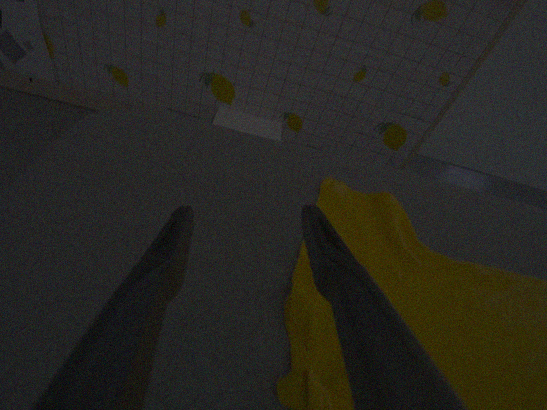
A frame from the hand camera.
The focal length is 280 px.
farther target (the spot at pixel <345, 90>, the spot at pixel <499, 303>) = spot at pixel <345, 90>
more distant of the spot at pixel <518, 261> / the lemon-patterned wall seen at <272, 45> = lemon-patterned wall seen at <272, 45>
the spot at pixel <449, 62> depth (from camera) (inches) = 31
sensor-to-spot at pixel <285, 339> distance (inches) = 9
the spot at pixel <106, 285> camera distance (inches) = 8
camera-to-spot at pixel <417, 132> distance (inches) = 37
